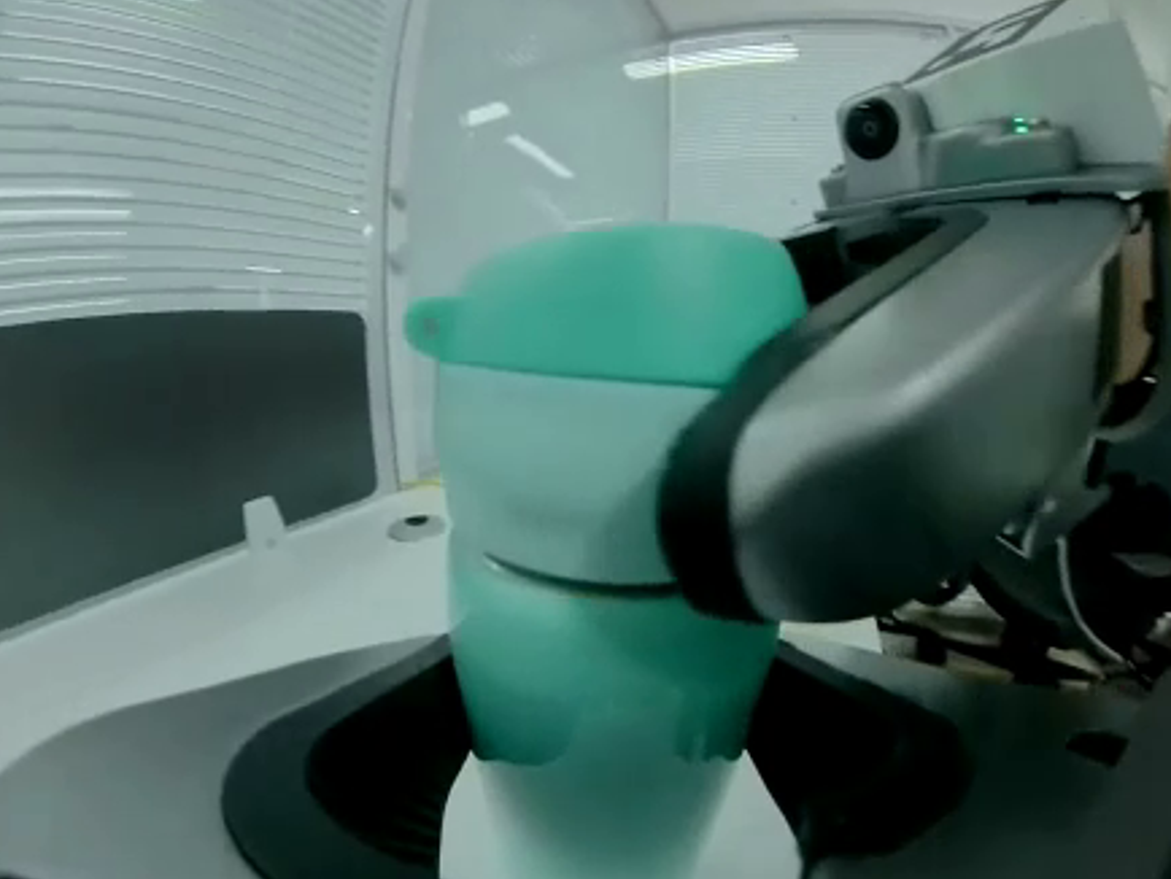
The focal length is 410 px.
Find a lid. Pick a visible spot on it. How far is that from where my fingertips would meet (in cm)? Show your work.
Where the fingertips would meet: at (639, 628), depth ≈ 11.0 cm
Lid: at (657, 300), depth ≈ 4.1 cm
Forward = object depth − fingertip depth = 4.1 − 11.0 = -6.9 cm
Right of the fingertips ≈ -0.3 cm
Down from the fingertips ≈ -6.8 cm
Total distance = √(forward² + right² + down²) = √((-6.9)² + (-0.3)² + (-6.8)²) = 9.7 cm
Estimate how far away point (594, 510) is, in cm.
4.6
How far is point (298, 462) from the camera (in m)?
0.392
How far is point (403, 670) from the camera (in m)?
0.062
